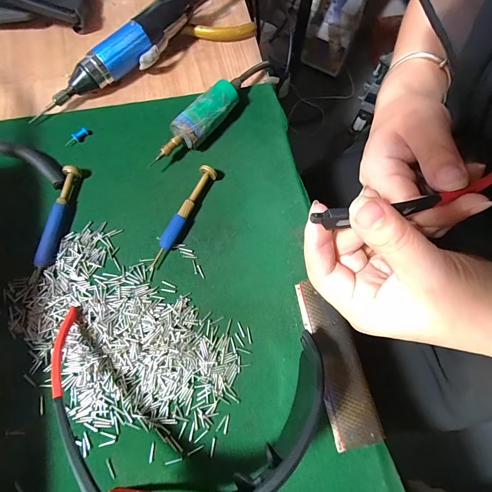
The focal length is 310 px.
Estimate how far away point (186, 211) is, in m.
0.253
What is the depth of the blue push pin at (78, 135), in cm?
28.3
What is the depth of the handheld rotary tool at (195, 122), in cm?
27.8
